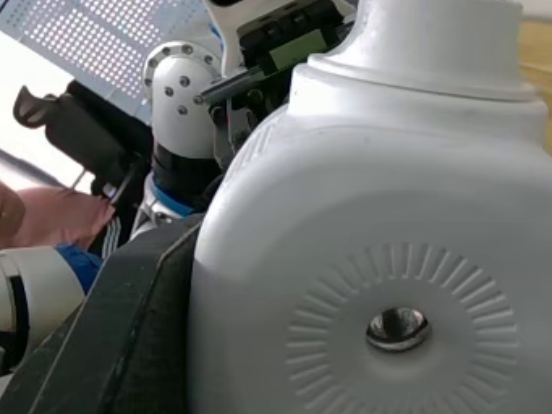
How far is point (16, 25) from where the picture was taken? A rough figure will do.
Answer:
131 centimetres
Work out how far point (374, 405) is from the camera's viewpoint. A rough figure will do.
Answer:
9 centimetres
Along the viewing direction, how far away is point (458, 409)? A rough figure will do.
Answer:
8 centimetres
